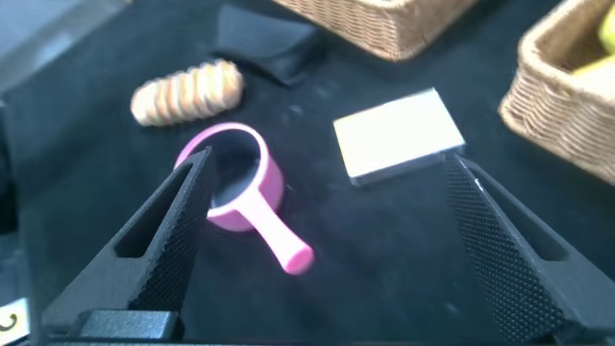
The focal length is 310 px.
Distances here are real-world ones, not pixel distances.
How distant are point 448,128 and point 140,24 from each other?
0.56 meters

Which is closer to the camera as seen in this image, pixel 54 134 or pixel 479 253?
pixel 479 253

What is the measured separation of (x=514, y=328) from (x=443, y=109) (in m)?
0.22

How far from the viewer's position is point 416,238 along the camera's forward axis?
24.0 centimetres

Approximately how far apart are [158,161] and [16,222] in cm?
22.1

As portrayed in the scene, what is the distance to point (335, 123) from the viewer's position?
296mm

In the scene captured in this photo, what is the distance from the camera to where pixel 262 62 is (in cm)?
36.5

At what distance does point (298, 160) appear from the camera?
12.18 inches

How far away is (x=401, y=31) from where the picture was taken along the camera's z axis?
303 millimetres

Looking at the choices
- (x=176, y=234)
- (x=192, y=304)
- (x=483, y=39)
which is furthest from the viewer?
(x=483, y=39)

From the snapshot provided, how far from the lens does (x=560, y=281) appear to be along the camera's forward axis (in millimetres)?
72

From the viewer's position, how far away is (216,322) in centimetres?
25.6

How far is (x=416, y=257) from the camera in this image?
234mm

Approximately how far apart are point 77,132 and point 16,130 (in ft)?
0.52

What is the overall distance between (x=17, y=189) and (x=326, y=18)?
0.48 m

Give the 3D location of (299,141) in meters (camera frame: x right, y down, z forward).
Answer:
(-0.006, -0.035, 0.320)

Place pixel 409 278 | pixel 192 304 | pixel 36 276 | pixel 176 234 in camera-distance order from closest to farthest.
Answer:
pixel 176 234 → pixel 409 278 → pixel 192 304 → pixel 36 276

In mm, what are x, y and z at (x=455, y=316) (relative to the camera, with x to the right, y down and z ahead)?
(101, 94, 208)

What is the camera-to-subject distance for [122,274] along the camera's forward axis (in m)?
0.07

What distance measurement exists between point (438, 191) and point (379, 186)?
0.05 metres

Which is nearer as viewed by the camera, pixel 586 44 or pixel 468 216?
pixel 468 216

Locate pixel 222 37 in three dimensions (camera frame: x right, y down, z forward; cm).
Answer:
(-10.8, -18.2, 40.7)
